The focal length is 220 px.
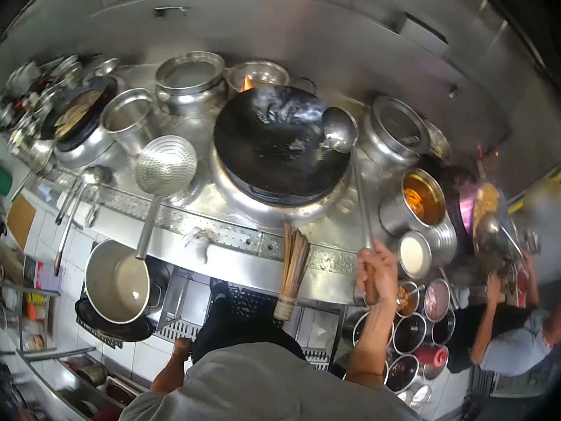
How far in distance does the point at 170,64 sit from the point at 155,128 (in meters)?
0.298

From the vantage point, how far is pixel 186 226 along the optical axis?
0.676 m

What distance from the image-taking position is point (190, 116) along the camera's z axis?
32.08 inches

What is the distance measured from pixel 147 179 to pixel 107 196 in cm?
21.1

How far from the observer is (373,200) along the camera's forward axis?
84.2 centimetres

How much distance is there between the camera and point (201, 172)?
2.450 ft

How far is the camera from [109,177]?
66.4 cm

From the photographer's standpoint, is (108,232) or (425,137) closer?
(108,232)

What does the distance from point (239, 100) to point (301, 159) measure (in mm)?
306

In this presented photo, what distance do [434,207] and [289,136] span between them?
2.020 feet

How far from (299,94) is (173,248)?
2.239 ft

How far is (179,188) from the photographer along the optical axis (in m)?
0.689

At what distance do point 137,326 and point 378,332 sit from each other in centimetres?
99.7

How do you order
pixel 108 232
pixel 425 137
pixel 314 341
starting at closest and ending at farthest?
1. pixel 108 232
2. pixel 425 137
3. pixel 314 341

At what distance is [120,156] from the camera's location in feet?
2.290

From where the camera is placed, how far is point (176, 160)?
2.275ft

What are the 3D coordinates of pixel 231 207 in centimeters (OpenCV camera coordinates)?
(-17.1, -0.9, 74.6)

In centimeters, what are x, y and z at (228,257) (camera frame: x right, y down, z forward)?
(-15.6, 14.2, 62.9)

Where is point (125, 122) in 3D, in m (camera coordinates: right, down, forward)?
(-0.598, -0.335, 0.625)

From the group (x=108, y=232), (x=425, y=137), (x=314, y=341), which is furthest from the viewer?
(x=314, y=341)

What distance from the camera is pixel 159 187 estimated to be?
26.23 inches

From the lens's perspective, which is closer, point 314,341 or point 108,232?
point 108,232
